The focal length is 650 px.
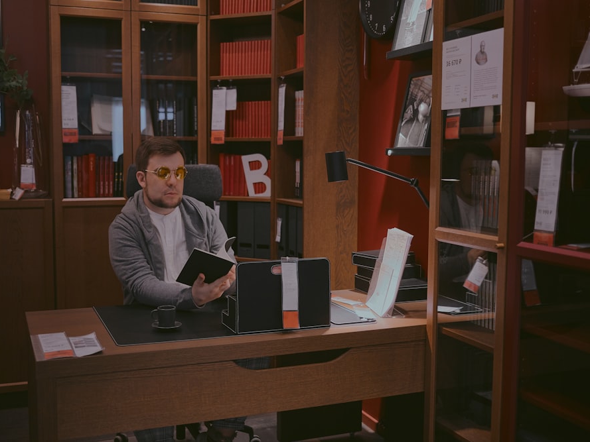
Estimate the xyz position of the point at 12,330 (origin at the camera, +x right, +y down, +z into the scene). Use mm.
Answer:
(-1596, 619, 3627)

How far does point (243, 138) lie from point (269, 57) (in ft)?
1.70

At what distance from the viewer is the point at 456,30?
2.13 m

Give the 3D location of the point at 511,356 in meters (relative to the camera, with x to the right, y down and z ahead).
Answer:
(0.63, 0.40, 1.90)

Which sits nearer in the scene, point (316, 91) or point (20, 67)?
point (316, 91)

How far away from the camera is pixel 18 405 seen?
3676 mm

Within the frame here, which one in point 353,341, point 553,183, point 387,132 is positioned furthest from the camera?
point 387,132

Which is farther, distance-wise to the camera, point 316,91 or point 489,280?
point 316,91

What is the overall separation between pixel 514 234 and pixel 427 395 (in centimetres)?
77

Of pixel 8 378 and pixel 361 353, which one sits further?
pixel 8 378

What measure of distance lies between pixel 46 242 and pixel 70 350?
1.98 metres

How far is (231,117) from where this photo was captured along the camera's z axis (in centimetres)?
412

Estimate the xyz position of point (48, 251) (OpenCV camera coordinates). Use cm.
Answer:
(-142, 18, 370)

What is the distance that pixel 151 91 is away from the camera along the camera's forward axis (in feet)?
13.4

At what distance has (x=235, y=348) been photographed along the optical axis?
2027 mm

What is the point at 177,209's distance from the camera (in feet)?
9.07

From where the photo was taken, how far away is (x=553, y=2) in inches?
68.4

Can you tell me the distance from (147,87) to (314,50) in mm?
1254

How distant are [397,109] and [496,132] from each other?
1153mm

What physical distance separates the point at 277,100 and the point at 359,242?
998 mm

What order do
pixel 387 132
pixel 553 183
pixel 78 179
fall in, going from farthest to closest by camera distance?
1. pixel 78 179
2. pixel 387 132
3. pixel 553 183

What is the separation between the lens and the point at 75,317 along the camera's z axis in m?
2.33

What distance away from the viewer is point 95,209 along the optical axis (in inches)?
153
